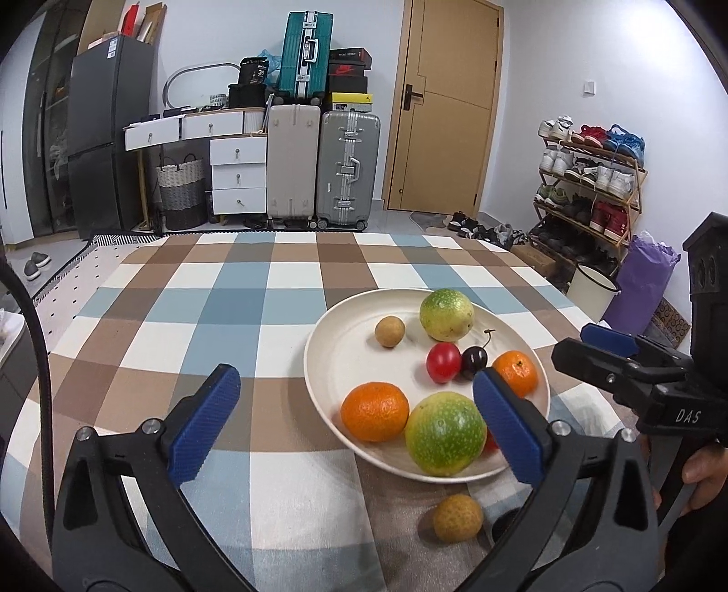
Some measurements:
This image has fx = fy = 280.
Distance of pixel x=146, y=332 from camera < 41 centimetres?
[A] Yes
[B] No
[A]
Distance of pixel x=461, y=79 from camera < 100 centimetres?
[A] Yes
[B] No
[B]
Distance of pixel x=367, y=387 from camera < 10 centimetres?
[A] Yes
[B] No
[B]
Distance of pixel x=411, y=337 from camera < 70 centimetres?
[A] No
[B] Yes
[B]
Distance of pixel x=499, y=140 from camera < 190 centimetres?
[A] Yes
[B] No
[B]
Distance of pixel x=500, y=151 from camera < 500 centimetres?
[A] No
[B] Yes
[B]
